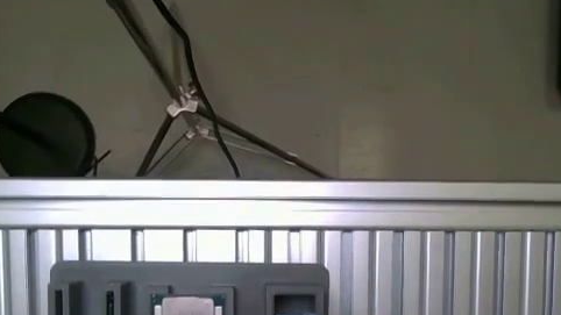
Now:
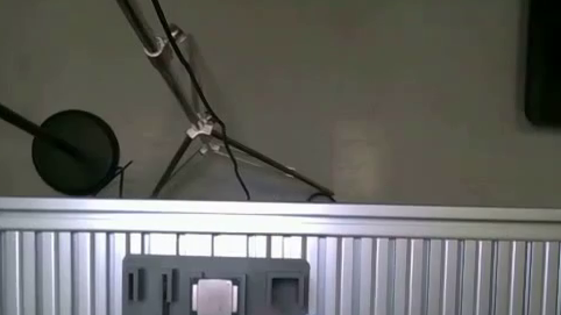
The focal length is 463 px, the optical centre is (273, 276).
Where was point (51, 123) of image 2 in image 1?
[15, 108]
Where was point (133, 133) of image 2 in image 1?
[110, 118]
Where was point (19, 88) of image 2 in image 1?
out of view
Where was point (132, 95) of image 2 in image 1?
[108, 75]
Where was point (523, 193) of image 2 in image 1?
[556, 179]
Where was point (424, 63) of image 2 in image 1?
[441, 33]
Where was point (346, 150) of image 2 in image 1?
[354, 134]
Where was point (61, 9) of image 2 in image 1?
out of view
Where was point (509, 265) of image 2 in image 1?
out of view
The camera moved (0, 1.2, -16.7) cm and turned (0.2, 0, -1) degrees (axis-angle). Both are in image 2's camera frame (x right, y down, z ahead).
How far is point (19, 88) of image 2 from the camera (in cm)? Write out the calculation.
Match in image 1: out of view, so can't triangulate
Estimated depth: about 128.6 cm
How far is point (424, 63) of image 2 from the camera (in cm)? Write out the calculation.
Match in image 1: (441, 33)
Lens distortion: small
Corrected for the turn = (441, 33) rotated by (-0.2, 0, 1) degrees = (445, 38)
Disparity in y = 38 - 63 = -25 px
Pixels from centre = 38 - 276 = -238 px
Depth = (focal length * move down - pixels from centre * move ahead) / disparity = (463 * 1.2 - (-238) * (-16.7)) / (-25) = (555.6 - 3974.6) / (-25) = -3419 / (-25) = 136.8 cm
